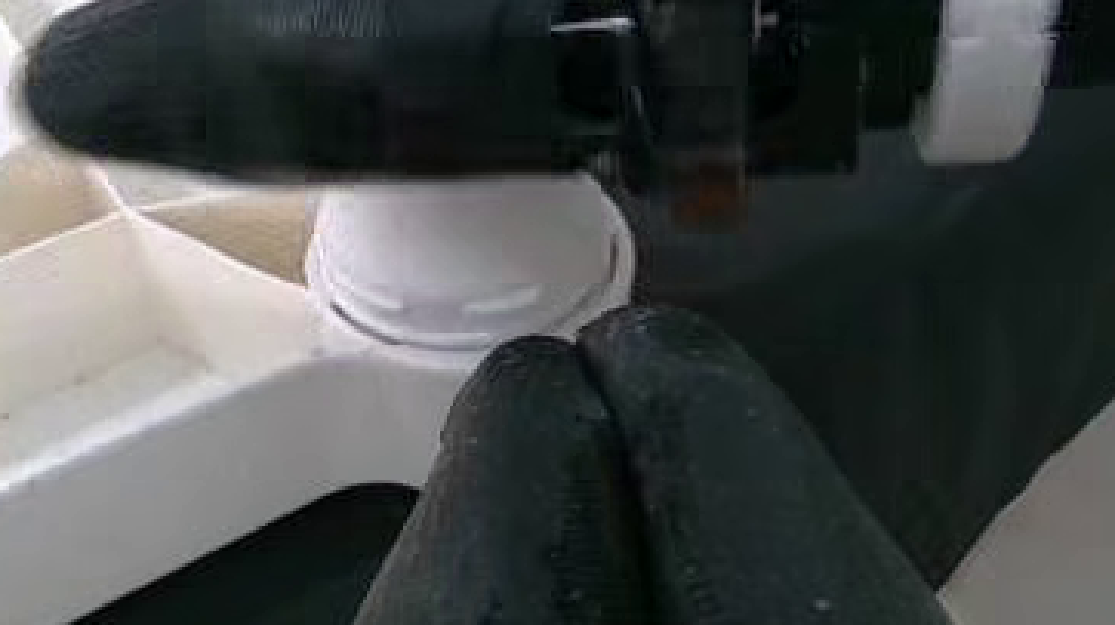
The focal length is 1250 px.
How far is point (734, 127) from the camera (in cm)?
12.4
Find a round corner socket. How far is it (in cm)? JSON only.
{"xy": [463, 257], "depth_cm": 15.3}
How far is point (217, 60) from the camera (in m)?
0.125
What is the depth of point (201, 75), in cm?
12.6
